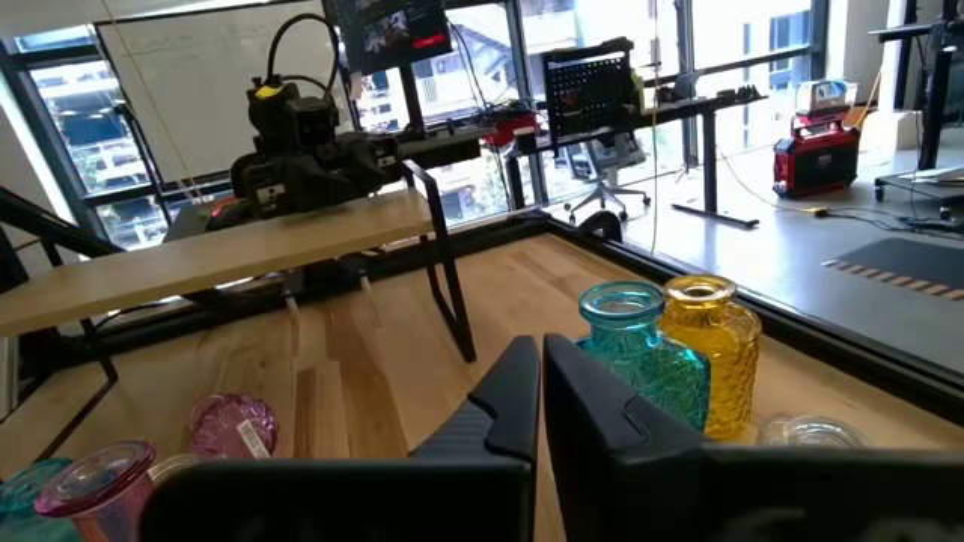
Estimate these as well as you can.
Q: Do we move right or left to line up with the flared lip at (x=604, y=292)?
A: Right
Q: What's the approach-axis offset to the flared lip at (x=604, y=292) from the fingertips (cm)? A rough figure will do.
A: ~16 cm
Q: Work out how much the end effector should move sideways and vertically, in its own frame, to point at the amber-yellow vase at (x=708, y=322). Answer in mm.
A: 126 mm to the right, then 82 mm down
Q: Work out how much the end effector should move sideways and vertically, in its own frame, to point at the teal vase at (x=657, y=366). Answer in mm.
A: 77 mm to the right, then 81 mm down
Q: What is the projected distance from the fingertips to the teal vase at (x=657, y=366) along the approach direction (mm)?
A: ~127 mm
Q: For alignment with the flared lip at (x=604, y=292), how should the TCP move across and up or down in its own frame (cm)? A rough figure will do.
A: 5 cm to the right, then 5 cm down
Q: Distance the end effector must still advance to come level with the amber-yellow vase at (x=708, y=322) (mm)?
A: ~179 mm
